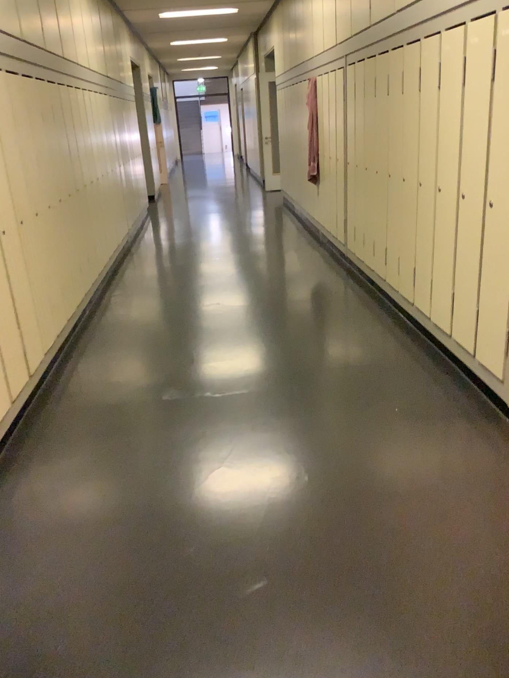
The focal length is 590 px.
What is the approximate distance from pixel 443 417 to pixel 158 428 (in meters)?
1.40

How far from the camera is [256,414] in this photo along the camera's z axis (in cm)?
301

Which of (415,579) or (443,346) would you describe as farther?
(443,346)

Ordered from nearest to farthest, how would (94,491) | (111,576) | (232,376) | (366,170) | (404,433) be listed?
(111,576)
(94,491)
(404,433)
(232,376)
(366,170)

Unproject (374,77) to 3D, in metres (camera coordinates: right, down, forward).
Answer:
(0.86, -1.86, 4.16)

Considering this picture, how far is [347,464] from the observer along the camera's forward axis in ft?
8.31

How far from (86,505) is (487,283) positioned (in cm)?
204

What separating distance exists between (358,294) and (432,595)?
10.1 feet

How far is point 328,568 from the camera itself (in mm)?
1971

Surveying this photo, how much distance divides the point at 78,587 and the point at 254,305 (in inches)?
116

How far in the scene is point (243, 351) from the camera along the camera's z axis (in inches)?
149

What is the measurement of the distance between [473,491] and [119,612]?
1.37 m

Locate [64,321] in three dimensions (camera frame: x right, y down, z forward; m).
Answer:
(-1.29, -0.12, 3.98)

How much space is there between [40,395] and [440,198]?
8.20ft

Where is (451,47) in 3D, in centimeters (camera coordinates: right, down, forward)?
(98, -144, 289)

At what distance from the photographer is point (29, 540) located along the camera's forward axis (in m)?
2.21

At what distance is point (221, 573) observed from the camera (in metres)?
1.98

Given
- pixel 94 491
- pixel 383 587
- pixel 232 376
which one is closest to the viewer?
pixel 383 587

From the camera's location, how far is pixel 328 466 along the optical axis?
2.53 metres

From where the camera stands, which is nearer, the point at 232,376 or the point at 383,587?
the point at 383,587

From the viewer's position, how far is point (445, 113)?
3019 mm

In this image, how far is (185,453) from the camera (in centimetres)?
271

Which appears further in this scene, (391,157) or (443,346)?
(391,157)
